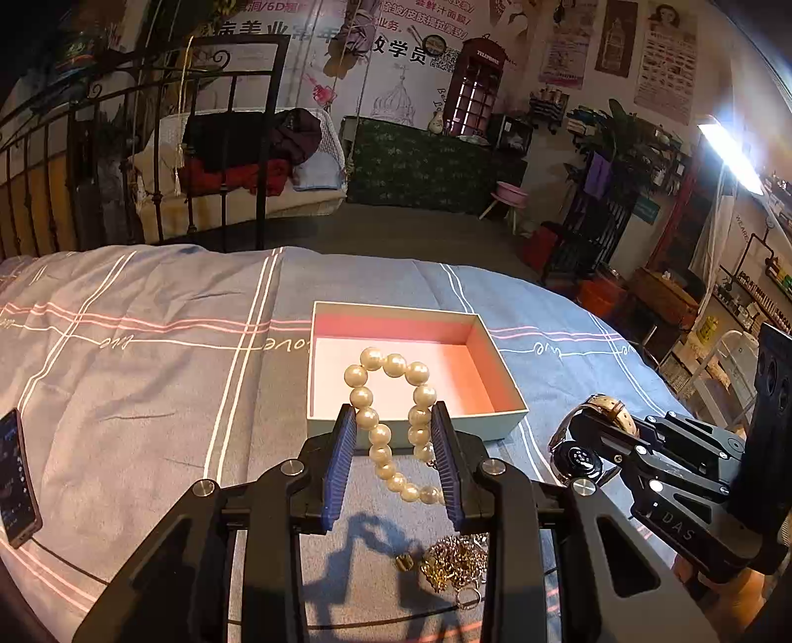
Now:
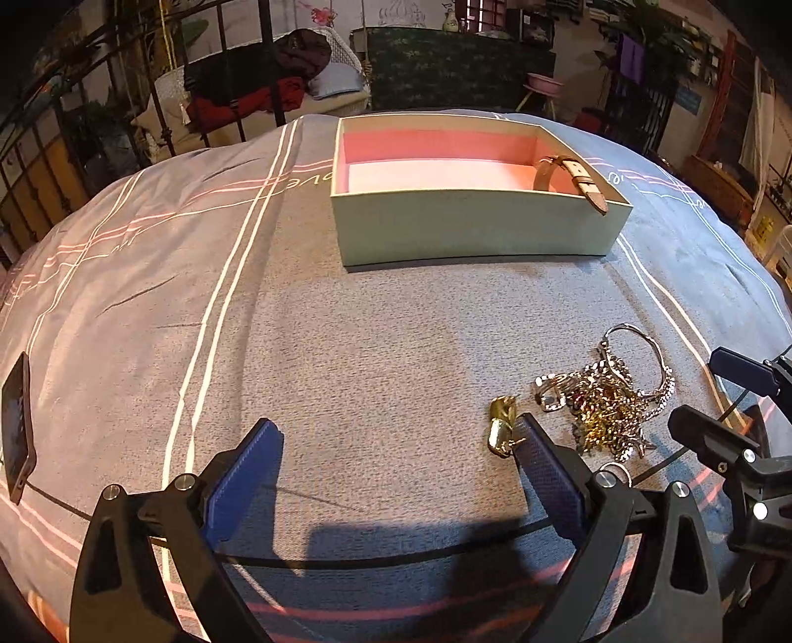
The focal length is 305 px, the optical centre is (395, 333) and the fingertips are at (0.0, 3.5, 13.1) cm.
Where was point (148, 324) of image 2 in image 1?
[156, 451]
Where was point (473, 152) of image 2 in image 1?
[420, 335]
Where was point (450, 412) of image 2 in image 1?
[371, 555]
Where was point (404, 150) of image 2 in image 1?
[362, 331]
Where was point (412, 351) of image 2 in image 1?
[351, 518]
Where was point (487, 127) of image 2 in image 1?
[434, 317]
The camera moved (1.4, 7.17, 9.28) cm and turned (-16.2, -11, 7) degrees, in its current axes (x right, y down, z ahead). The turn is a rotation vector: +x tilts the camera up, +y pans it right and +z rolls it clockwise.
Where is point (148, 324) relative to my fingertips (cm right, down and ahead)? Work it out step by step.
Match in image 1: (156, 451)
Lens distortion: noticeable, but triangulation still works here
Corrected for the turn = (156, 451) rotated by (16.2, 11, -7) degrees = (259, 372)
Shift in x = 259 - 148 = 111 px
Pixels from centre = 259 - 395 = -136 px
Depth = (focal length * move right - pixels from centre * move ahead) / shift = (305 * 1.4 - (-136) * 9.28) / 111 = (427 - (-1262.08)) / 111 = 1689.08 / 111 = 15.2 cm
Right of the camera: about -16.4 cm
Down from the camera: about -0.6 cm
From the fingertips = (right, down, depth) - fingertips = (-16.4, -0.6, 15.2) - (0.0, 3.5, 13.1) = (-16.4, -4.1, 2.1) cm
Is that point where the fingertips would close? no
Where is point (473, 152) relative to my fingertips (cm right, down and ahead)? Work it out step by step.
Match in image 1: (420, 335)
Lens distortion: too large to triangulate
Estimated depth: about 25.5 cm
Right of the camera: about 7.7 cm
Down from the camera: about -17.9 cm
From the fingertips = (right, down, depth) - fingertips = (7.7, -17.9, 25.5) - (0.0, 3.5, 13.1) = (7.7, -21.4, 12.4) cm
Is that point where the fingertips would close? no
